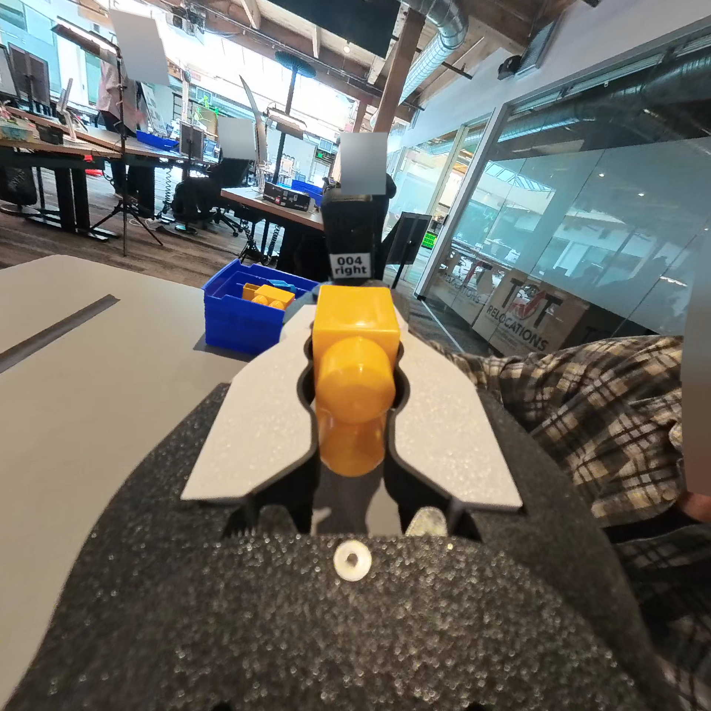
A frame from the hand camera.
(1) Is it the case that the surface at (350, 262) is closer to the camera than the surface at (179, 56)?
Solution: Yes
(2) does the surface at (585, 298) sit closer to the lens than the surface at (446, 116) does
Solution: Yes
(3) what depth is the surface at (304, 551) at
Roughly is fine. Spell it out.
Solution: Five centimetres
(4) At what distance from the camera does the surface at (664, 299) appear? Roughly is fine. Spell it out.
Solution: One hundred sixty-four centimetres
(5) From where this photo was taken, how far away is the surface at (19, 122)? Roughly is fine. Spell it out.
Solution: One hundred eighty-nine centimetres
